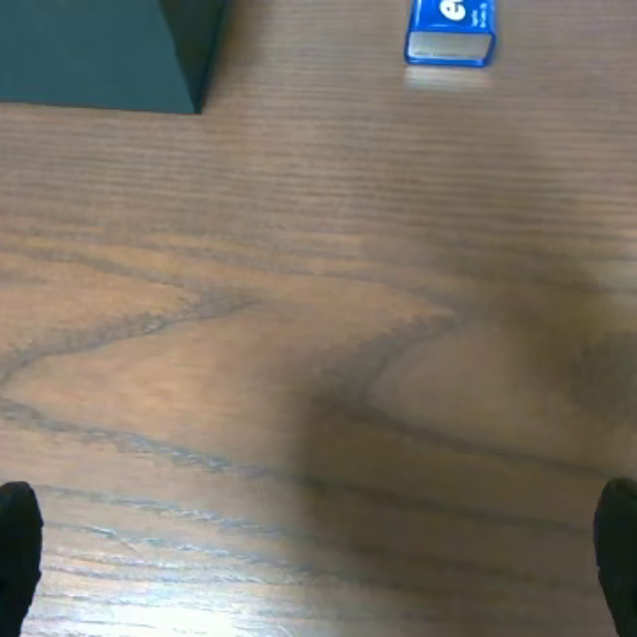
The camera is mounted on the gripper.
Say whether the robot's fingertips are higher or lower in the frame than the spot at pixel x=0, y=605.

Higher.

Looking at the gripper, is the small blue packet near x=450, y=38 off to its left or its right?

Right.

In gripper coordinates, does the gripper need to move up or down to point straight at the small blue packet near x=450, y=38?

Up.

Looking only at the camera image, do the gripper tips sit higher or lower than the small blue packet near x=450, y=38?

Lower.

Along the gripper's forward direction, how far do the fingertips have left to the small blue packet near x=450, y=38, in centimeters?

About 20.7 cm.

